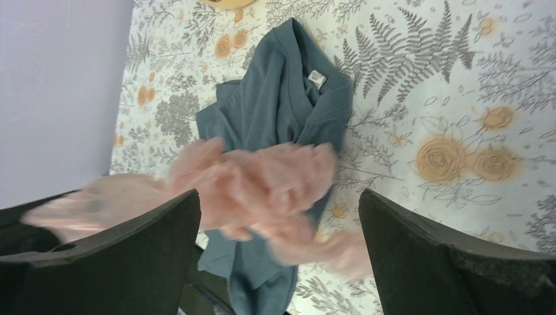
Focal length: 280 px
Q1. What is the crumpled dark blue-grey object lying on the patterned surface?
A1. It is a piece of fabric, possibly a garment.

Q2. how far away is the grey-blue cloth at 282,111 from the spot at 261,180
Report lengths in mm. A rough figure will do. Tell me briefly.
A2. They're about 170 millimeters apart.

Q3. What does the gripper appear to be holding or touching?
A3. It appears to have a blurry, crumpled pale pink cloth-like item between its jaws.

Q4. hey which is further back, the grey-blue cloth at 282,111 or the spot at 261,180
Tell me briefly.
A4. the grey-blue cloth

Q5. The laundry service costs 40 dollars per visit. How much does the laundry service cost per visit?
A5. It costs 40 dollars per visit.

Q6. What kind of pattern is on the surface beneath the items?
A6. The surface has a botanical pattern of leaves, ferns and round flower-like shapes.

